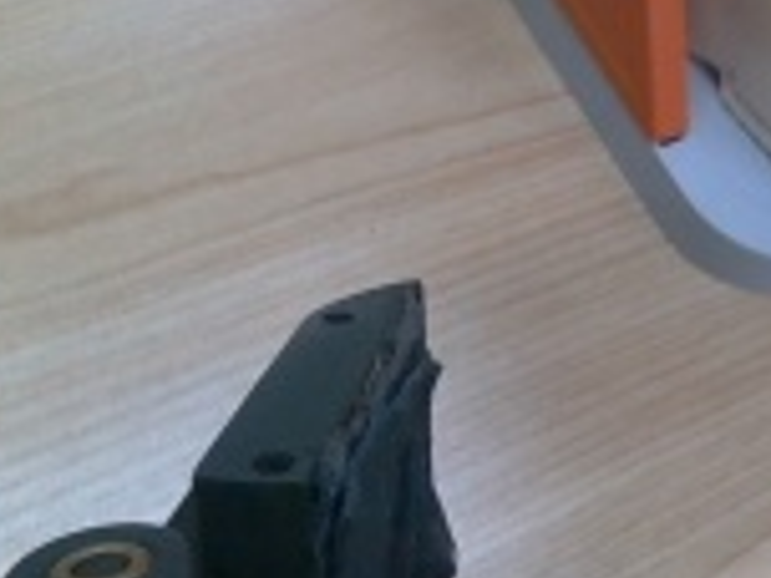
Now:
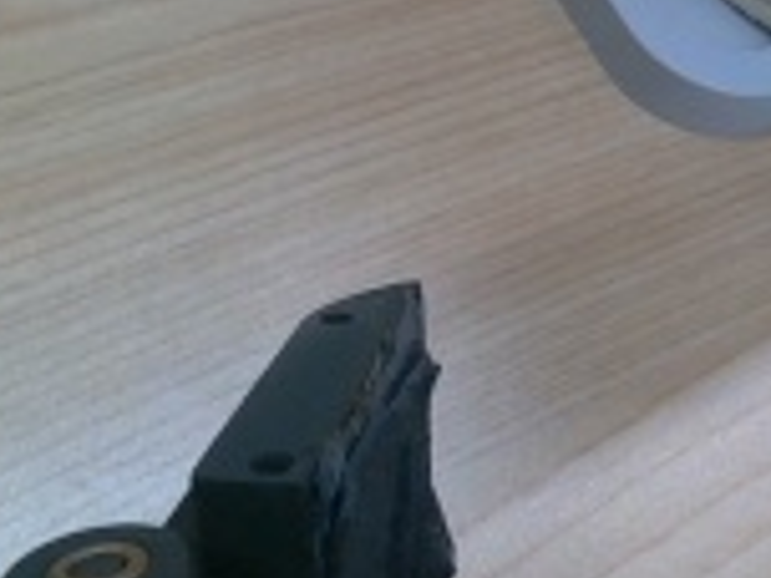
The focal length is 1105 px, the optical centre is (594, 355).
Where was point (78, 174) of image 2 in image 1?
[163, 357]
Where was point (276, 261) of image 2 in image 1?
hidden
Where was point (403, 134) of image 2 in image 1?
[469, 304]
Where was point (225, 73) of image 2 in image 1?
[300, 249]
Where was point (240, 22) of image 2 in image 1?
[314, 198]
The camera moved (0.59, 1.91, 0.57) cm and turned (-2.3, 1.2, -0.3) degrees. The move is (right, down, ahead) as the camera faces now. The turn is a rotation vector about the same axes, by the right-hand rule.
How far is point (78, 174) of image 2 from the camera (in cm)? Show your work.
Same point in image 1: (163, 357)
Lens distortion: small
With the camera's turn undone = (163, 357) rotated by (2.3, -1.2, 0.3) degrees = (136, 310)
Parallax in y = 310 - 174 = 136 px
Pixels from centre = 310 - 355 = -45 px
Depth = (focal length * move down - pixels from centre * move ahead) / parallax = (1105 * 1.91 - (-45) * 0.57) / 136 = (2110.55 - (-25.65)) / 136 = 2136.2 / 136 = 15.7 cm
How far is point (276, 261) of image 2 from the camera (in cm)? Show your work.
Same point in image 1: hidden, so can't triangulate
Depth by eye ≈ 16.0 cm
